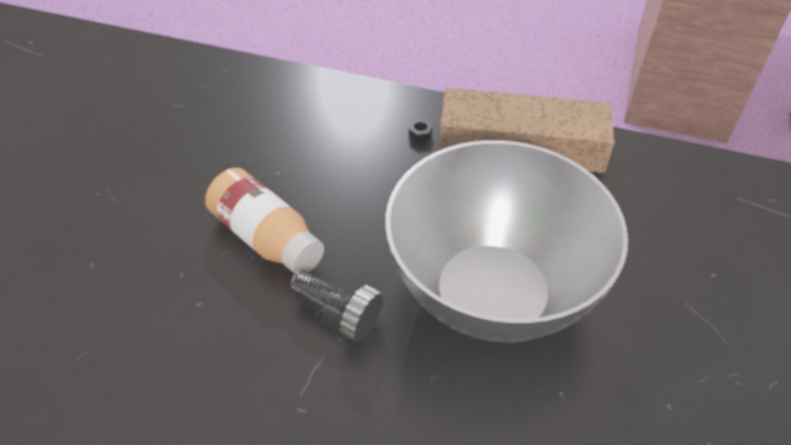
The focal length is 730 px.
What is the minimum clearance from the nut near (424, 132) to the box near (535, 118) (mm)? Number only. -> 8
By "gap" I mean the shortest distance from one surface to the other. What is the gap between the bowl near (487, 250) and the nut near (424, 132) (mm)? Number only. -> 102
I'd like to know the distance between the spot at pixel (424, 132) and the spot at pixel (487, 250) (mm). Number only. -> 136
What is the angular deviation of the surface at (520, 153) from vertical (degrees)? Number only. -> 7
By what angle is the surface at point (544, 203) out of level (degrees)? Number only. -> 62
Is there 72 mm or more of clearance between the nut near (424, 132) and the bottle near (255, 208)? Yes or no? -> Yes
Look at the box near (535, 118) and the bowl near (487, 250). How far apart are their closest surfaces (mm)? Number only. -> 63
